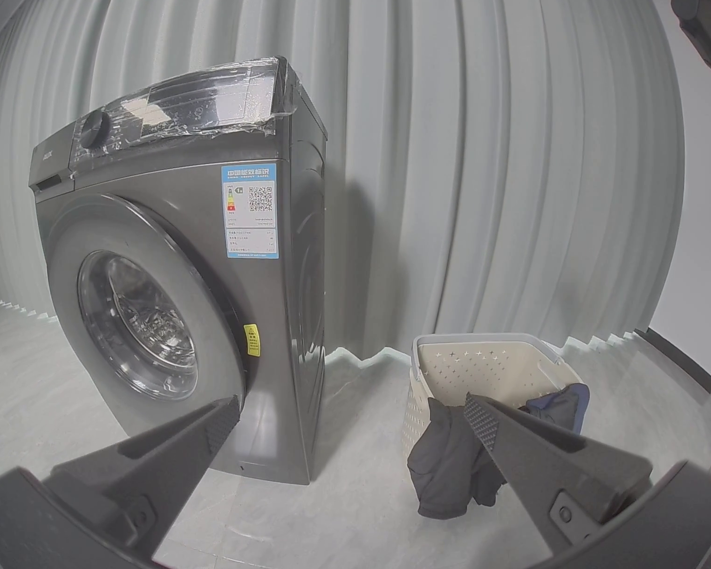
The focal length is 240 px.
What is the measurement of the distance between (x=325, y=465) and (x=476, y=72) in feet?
4.407

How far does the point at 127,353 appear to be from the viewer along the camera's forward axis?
39.5 centimetres

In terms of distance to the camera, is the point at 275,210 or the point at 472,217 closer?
the point at 275,210

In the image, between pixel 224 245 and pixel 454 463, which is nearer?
pixel 224 245

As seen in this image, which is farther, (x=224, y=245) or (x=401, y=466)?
(x=401, y=466)

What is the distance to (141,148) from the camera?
0.212m

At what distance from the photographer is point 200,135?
0.212m

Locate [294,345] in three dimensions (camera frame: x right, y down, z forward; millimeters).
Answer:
(-89, 90, 343)

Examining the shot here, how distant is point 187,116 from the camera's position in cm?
20.3

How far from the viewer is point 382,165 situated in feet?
2.302

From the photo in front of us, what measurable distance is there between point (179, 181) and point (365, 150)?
0.620 m

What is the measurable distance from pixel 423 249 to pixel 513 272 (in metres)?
0.400

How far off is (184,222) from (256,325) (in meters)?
0.166

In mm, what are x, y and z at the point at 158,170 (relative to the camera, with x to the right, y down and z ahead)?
(-246, -141, 229)

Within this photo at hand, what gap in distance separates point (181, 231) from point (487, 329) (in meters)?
1.129

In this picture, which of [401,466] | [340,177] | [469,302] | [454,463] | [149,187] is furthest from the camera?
[469,302]

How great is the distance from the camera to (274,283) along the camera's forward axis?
29.0cm

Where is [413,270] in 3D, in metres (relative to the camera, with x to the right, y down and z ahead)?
(0.217, -0.053, 0.896)

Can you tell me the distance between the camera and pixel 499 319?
0.954 m

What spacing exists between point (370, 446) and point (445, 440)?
37.4 cm

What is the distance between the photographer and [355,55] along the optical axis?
612mm

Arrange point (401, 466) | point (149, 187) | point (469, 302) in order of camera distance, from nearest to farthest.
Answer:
point (149, 187), point (401, 466), point (469, 302)

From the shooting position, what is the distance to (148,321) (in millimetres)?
423
